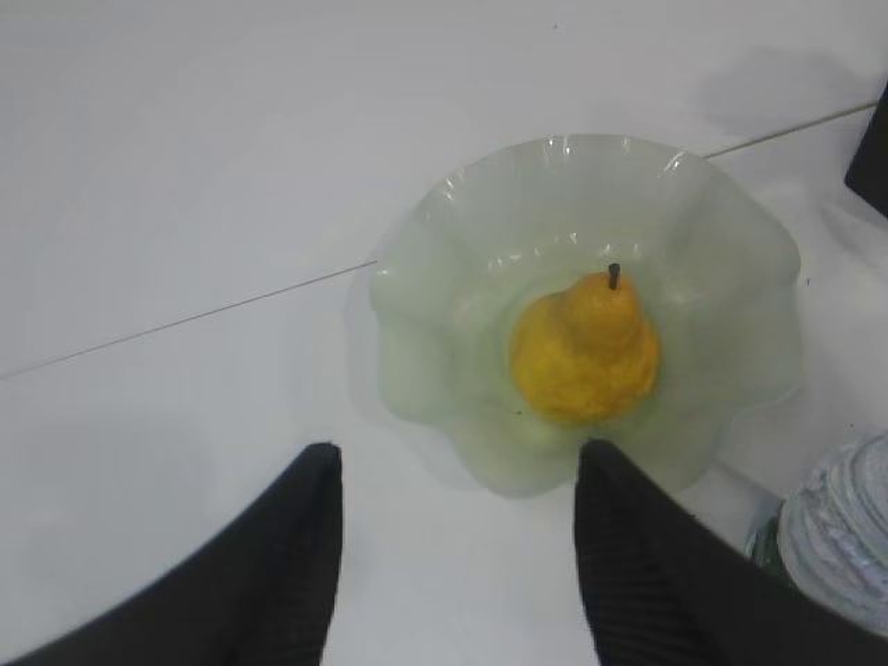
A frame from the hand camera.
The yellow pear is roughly 2.8 inches across.
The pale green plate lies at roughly 16.5 inches from the camera.
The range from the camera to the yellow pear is 12.5 inches.
